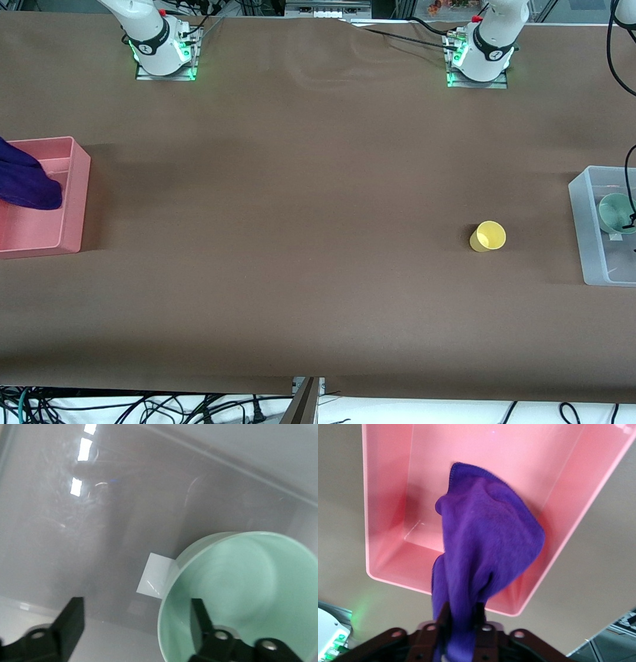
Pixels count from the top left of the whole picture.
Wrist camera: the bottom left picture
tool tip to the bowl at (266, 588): 4.6 inches.
